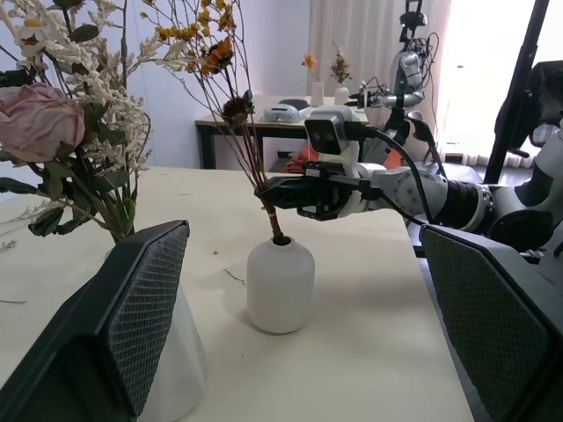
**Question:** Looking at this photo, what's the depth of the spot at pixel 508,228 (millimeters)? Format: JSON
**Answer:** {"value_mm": 386}

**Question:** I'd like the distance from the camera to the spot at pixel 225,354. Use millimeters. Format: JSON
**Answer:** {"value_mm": 351}

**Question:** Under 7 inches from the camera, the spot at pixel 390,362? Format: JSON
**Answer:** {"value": false}

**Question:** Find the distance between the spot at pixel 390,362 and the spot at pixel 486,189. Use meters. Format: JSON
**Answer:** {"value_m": 0.231}

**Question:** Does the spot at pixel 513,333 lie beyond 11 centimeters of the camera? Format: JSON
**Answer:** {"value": false}

